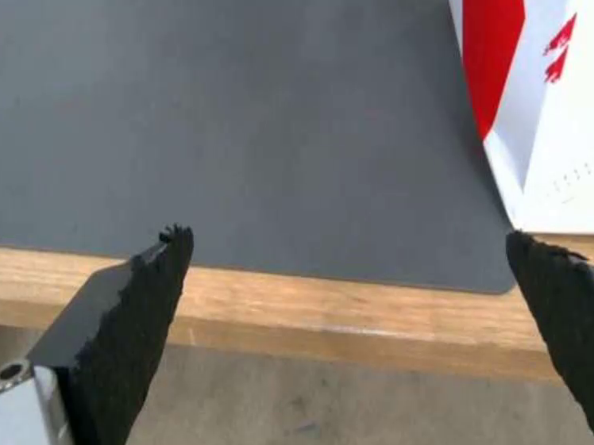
1. Estimate how far from the lens the dark mat located at (x=216, y=100) is. Answer in cm. Roughly is fine. Say it as you would aloud.
Thirty-one centimetres
2. In this image, is the spot at pixel (x=552, y=426) over 200 centimetres away from the camera?
No
3. In this image, which is closer: the spot at pixel (x=221, y=171) or the spot at pixel (x=23, y=5)?
The spot at pixel (x=221, y=171)
4. Work out which of the spot at pixel (x=353, y=428) and the spot at pixel (x=394, y=206) is closer to the camera.
The spot at pixel (x=394, y=206)
